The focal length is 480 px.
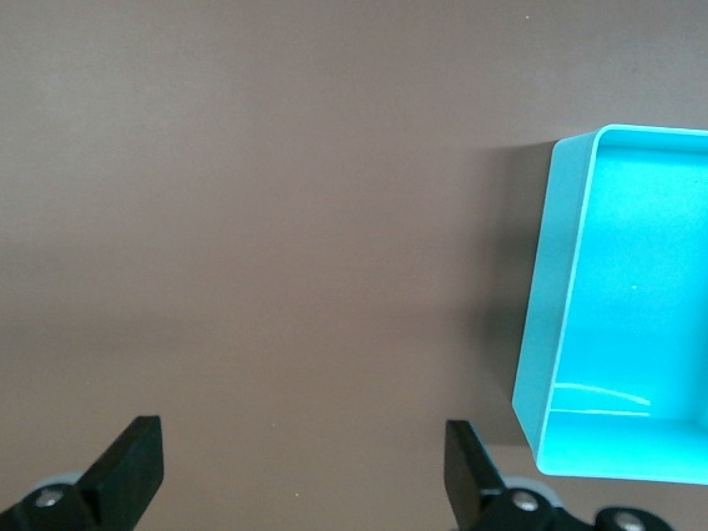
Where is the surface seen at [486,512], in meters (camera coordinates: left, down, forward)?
(-0.029, 0.053, 0.105)

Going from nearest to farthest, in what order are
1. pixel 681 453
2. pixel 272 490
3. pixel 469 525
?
pixel 469 525, pixel 681 453, pixel 272 490

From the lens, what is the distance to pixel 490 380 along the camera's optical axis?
551 mm

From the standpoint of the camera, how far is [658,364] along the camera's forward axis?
549 millimetres

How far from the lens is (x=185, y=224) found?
1.649 feet

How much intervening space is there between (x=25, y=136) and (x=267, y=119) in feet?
0.821

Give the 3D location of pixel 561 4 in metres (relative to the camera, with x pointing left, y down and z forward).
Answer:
(-0.201, -0.253, 0.463)

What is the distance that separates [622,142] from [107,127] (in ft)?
1.664

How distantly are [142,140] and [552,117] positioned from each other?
41.7 cm

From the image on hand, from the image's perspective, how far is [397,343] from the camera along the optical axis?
1.766 feet

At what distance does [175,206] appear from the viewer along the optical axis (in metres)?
0.498

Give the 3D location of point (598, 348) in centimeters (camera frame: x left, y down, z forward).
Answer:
(-27.2, 9.2, 54.3)

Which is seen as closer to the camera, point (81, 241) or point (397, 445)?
point (81, 241)

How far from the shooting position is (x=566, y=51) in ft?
1.551

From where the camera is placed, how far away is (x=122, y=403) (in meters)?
0.548

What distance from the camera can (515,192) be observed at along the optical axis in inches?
19.81

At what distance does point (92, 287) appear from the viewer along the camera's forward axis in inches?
20.30

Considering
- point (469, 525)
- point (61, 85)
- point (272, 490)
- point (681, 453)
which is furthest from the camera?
point (272, 490)

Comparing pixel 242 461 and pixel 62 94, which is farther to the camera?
pixel 242 461

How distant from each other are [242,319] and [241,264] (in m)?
0.062

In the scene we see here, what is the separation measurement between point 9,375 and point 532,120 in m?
0.638

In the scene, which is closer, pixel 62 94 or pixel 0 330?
pixel 62 94

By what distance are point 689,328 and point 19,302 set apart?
2.428 ft
